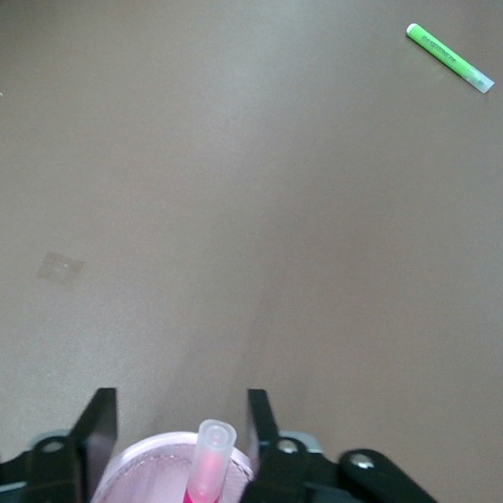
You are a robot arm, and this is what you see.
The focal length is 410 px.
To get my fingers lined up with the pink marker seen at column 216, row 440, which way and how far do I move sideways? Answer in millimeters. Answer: right 14
